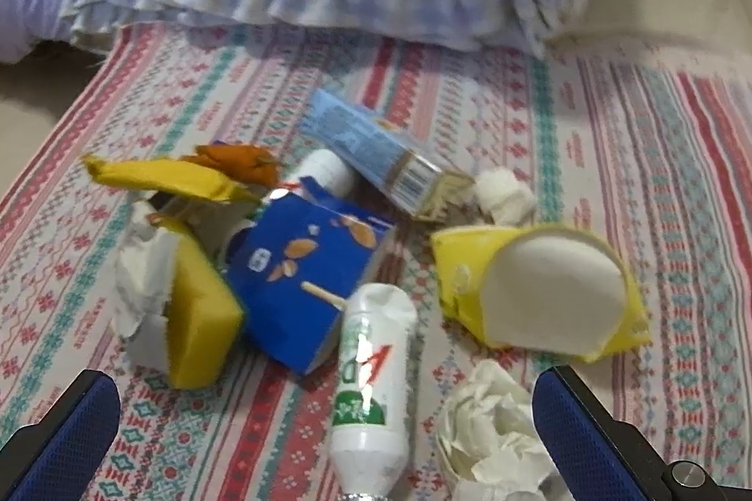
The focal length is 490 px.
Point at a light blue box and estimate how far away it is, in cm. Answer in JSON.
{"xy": [374, 150], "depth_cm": 29.8}
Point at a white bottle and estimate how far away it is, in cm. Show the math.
Position in the image: (371, 407)
Endpoints: (333, 394), (409, 398)
Size in pixels = sqrt((409 - 333)**2 + (398 - 394)**2) = 76 px
Actual size ~ 3.6 cm
Distance = focal length * actual size / size in pixels = 490 * 3.6 / 76 = 23.2 cm
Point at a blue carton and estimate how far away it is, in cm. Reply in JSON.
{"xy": [302, 282], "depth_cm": 27.1}
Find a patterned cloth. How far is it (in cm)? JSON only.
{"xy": [691, 189], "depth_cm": 30.4}
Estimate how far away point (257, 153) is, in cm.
32.8
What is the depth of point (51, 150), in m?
0.42
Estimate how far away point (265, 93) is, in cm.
43.3
